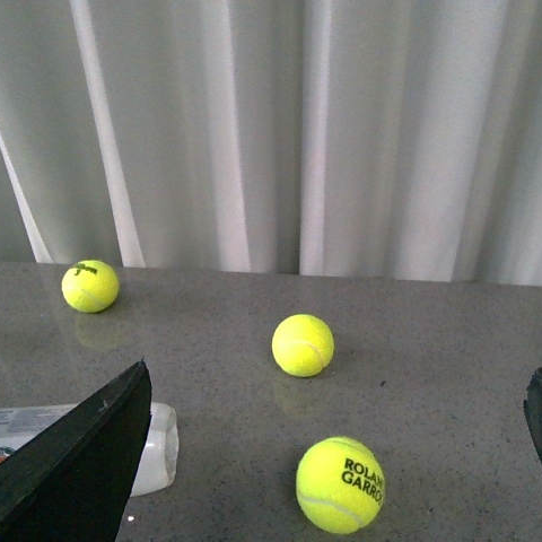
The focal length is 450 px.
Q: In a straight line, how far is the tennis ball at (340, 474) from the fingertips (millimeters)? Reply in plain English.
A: The tennis ball at (340, 474) sits 256 millimeters from the gripper's fingertips.
